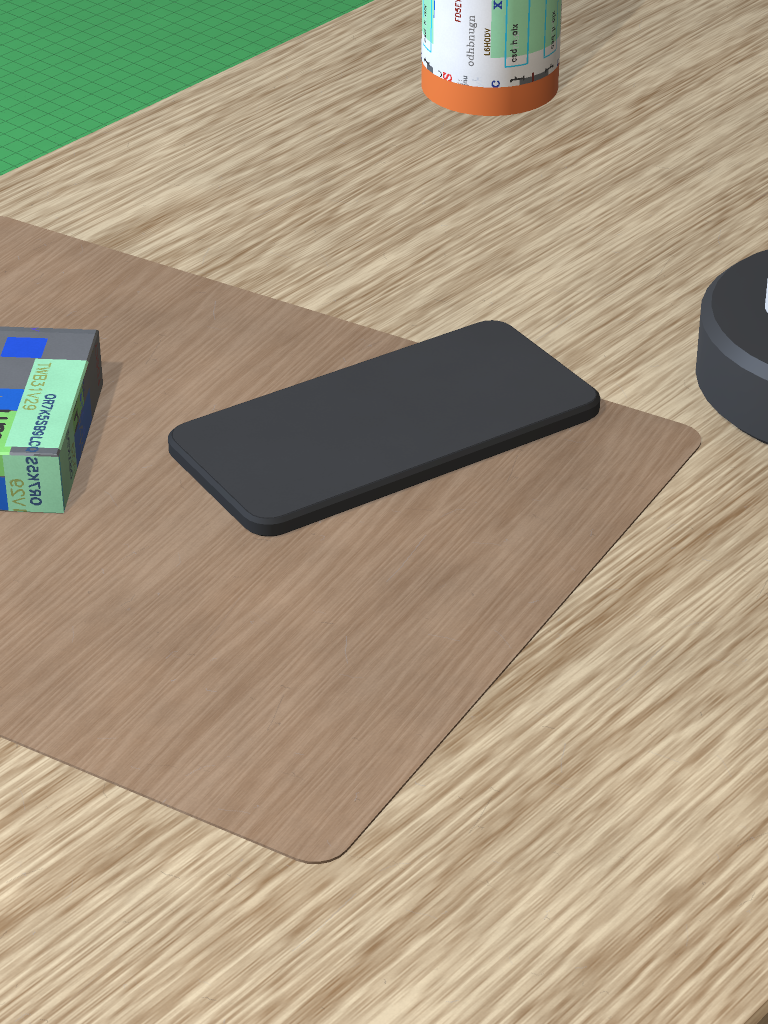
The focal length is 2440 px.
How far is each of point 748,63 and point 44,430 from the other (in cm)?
48.4

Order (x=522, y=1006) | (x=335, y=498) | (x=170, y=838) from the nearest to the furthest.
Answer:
(x=522, y=1006), (x=170, y=838), (x=335, y=498)

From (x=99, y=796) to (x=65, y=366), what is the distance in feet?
0.716

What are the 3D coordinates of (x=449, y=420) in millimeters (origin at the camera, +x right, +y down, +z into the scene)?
(25, -35, 940)

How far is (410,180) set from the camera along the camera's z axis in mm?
1120

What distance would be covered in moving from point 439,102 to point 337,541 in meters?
0.362

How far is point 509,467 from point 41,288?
9.30 inches

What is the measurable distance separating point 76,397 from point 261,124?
0.290 meters

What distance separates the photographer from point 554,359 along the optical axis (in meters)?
0.976

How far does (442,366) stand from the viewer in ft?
3.187

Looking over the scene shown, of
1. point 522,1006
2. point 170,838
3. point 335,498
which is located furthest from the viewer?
point 335,498

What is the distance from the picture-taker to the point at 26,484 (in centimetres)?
89.7

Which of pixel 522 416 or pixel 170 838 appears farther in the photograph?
pixel 522 416

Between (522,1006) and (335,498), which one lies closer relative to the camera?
(522,1006)

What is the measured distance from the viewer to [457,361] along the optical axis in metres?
0.975

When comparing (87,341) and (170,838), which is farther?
(87,341)

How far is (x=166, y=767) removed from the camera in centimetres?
78.9

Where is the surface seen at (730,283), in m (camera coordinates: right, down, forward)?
(0.138, -0.091, 0.973)

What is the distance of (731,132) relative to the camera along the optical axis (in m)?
1.159

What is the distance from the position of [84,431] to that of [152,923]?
0.261 meters

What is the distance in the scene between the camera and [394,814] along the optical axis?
772 mm

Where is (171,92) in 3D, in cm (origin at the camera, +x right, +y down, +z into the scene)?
(-24.8, -48.9, 284.8)

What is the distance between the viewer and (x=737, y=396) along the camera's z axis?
938mm
